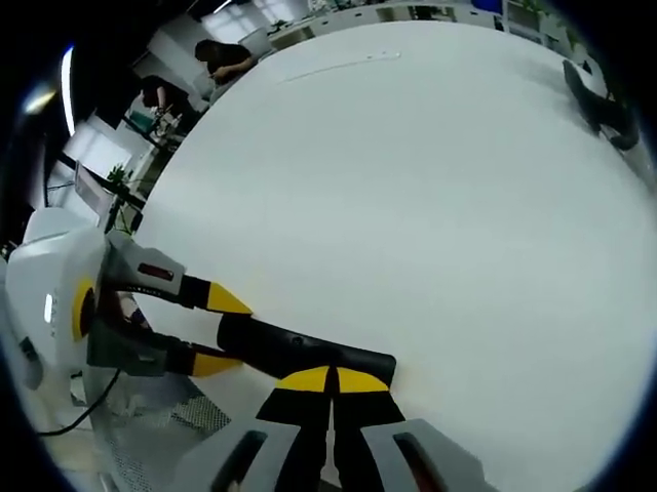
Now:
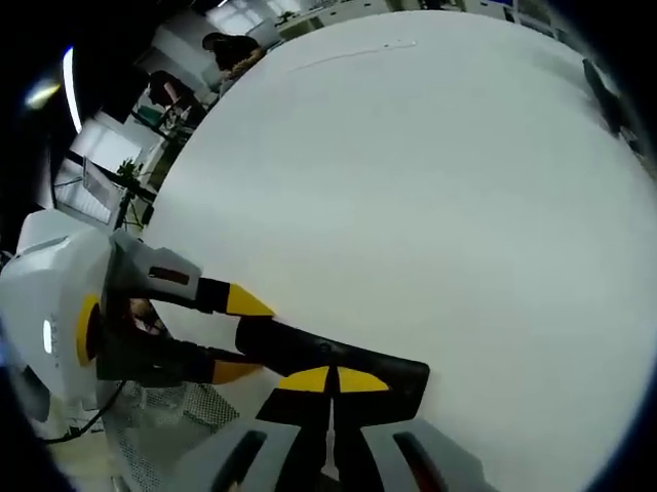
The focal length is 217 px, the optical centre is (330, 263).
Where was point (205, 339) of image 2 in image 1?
[188, 335]
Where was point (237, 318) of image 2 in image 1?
[219, 315]
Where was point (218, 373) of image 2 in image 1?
[198, 366]
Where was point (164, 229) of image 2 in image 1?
[153, 232]
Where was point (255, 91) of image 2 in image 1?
[244, 100]
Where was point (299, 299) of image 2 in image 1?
[276, 294]
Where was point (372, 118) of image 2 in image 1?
[351, 125]
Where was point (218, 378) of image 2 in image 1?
[198, 371]
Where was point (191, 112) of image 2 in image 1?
[182, 120]
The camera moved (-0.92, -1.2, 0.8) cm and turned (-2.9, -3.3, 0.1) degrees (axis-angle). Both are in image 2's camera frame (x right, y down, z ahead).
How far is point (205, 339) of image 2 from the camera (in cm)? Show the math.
In image 1: (188, 335)
Lens distortion: too large to triangulate
Depth ≈ 20.8 cm
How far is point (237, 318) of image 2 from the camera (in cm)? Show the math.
In image 1: (219, 315)
Lens distortion: too large to triangulate
Depth ≈ 19.2 cm
